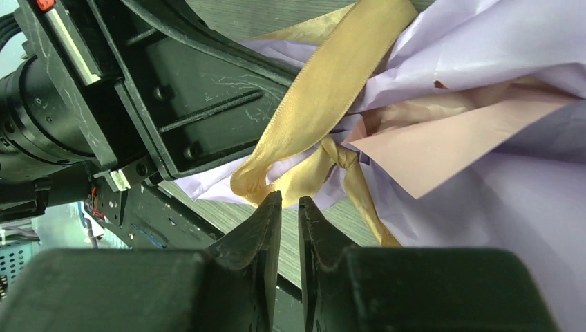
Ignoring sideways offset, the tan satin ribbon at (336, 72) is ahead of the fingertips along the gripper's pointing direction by 0.03 meters.
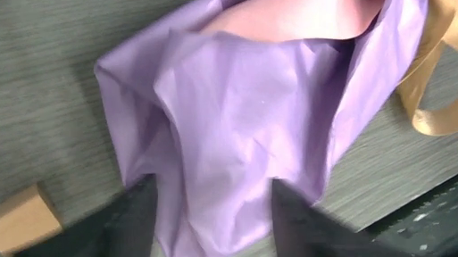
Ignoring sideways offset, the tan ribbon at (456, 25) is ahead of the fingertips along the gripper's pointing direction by 0.12 meters.
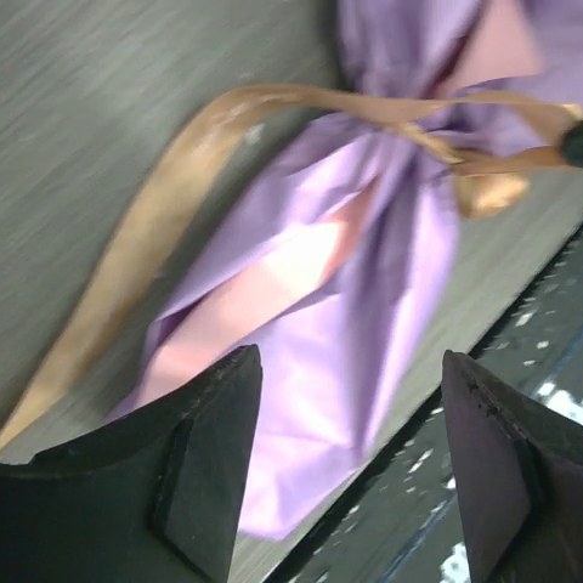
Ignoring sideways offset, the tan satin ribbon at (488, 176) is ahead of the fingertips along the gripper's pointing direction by 0.12 meters.
